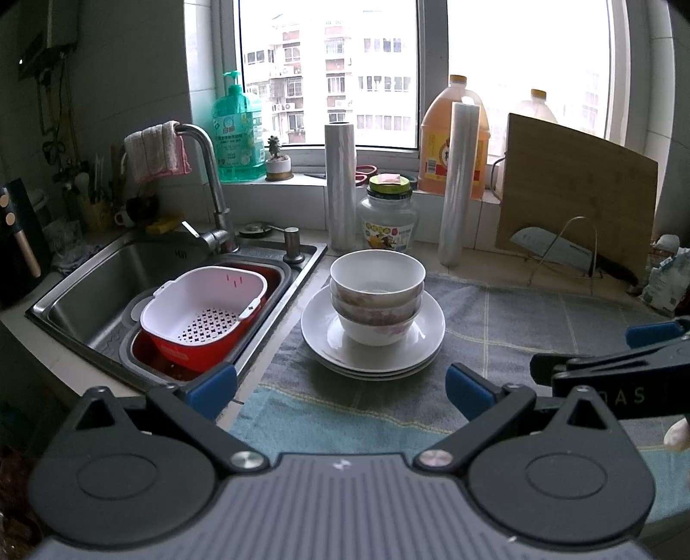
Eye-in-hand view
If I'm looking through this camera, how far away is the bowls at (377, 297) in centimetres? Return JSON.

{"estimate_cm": 32}

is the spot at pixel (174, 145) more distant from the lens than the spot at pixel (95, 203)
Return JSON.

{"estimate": false}

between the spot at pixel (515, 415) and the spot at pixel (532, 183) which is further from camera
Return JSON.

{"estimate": "spot at pixel (532, 183)"}

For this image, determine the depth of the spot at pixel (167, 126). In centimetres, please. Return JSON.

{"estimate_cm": 47}

